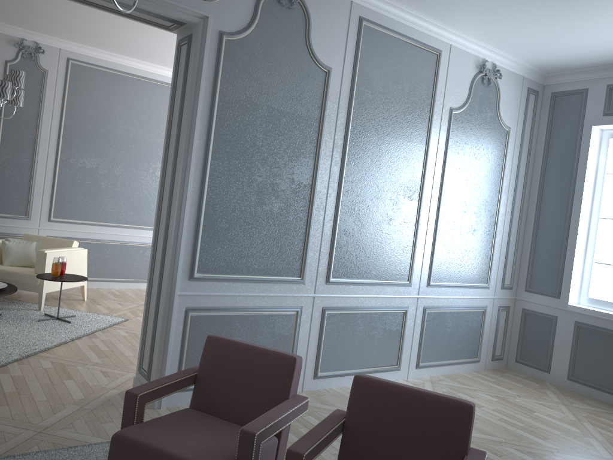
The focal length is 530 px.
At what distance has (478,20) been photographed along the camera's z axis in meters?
3.84

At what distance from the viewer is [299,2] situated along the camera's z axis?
131 inches

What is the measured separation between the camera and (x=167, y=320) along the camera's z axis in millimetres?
3024

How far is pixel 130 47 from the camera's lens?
5.75m

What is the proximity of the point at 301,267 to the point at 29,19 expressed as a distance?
12.8 ft

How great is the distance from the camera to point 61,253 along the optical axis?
5106 millimetres

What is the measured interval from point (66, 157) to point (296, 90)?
12.2ft

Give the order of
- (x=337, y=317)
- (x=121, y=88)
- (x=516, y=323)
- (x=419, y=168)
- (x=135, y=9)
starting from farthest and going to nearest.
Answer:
(x=121, y=88) → (x=516, y=323) → (x=419, y=168) → (x=337, y=317) → (x=135, y=9)

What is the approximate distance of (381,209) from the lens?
3888mm

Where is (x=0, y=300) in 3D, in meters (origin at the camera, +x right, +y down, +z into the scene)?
(-2.92, 0.76, 5.07)

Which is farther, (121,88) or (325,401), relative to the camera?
(121,88)

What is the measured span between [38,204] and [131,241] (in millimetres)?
1130

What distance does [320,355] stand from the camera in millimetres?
3656

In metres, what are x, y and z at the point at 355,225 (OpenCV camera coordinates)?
(0.35, 0.03, 3.76)

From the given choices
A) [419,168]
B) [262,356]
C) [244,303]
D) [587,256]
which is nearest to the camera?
[262,356]

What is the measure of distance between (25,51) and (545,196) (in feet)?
17.9

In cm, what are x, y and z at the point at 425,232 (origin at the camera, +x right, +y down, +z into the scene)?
(94, 9, 419)

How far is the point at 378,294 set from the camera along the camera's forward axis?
395 cm

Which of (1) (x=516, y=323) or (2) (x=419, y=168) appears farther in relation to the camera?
(1) (x=516, y=323)

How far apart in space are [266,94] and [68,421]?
6.93 ft

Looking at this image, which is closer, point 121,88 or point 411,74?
point 411,74

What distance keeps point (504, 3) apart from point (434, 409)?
110 inches

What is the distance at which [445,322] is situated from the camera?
442 cm
